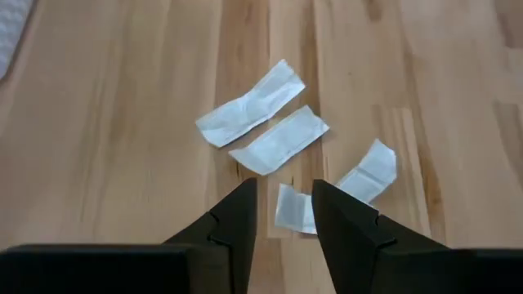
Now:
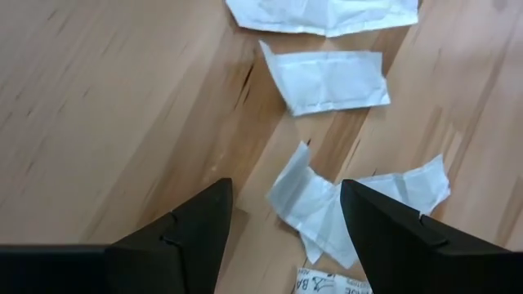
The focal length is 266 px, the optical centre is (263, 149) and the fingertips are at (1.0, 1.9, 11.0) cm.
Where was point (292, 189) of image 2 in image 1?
[296, 212]
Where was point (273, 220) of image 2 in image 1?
[296, 235]
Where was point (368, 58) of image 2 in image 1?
[300, 113]
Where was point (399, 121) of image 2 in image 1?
[348, 131]
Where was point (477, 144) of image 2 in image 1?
[428, 105]
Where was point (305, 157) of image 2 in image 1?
[289, 190]
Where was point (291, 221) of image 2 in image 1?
[307, 230]
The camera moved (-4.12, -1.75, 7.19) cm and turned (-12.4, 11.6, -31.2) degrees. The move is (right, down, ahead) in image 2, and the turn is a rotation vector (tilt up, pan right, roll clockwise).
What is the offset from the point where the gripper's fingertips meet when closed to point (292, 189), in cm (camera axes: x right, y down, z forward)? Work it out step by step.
In image 1: (296, 212)
Lens distortion: small
Without the rotation = (296, 212) rotated by (12.4, -11.6, 31.2) degrees = (223, 150)
Parallax in x = 223 - 292 = -69 px
Pixels from centre = 223 - 263 = -40 px
Depth = (focal length × move right - pixels from centre × move ahead) / parallax = (266 × (-4.12) - (-40) × 7.19) / (-69) = (-1095.92 - (-287.6)) / (-69) = -808.32 / (-69) = 11.7 cm
Right of the camera = (x - centre x) × depth / focal length = (292 - 263) × 11.7 / 266 = 1.3 cm
Down from the camera = (y - centre y) × depth / focal length = (189 - 149) × 11.7 / 266 = 1.8 cm
Offset = (right, down, depth) - fingertips = (1.3, 1.8, 11.7) - (1.0, 1.9, 11.0) = (0.3, -0.1, 0.7) cm
If I closed now, would that point be between the fingertips? maybe
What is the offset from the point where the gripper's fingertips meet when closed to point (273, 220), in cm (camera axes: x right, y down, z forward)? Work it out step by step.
In image 1: (296, 235)
Lens distortion: small
Without the rotation = (296, 235) rotated by (12.4, -11.6, 31.2) degrees = (211, 168)
Parallax in x = 211 - 273 = -62 px
Pixels from centre = 211 - 263 = -52 px
Depth = (focal length × move right - pixels from centre × move ahead) / parallax = (266 × (-4.12) - (-52) × 7.19) / (-62) = (-1095.92 - (-373.88)) / (-62) = -722.04 / (-62) = 11.6 cm
Right of the camera = (x - centre x) × depth / focal length = (273 - 263) × 11.6 / 266 = 0.4 cm
Down from the camera = (y - centre y) × depth / focal length = (220 - 149) × 11.6 / 266 = 3.1 cm
Offset = (right, down, depth) - fingertips = (0.4, 3.1, 11.6) - (1.0, 1.9, 11.0) = (-0.6, 1.2, 0.6) cm
If I closed now, would that point be between the fingertips? maybe
